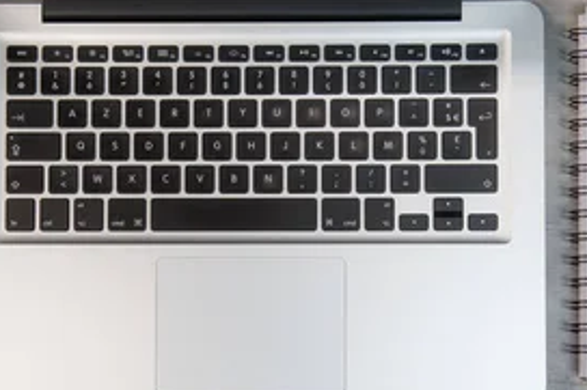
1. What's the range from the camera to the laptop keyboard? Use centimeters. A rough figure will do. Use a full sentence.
The laptop keyboard has a depth from the camera of 76 centimetres.
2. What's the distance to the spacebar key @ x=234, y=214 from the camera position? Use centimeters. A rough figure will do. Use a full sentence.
The estimated depth of the spacebar key @ x=234, y=214 from the camera is 76 centimetres.
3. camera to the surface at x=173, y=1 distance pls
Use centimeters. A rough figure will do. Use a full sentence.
Seen from the camera, the surface at x=173, y=1 lies at a depth of 76 centimetres.
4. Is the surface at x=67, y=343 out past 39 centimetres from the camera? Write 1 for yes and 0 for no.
1
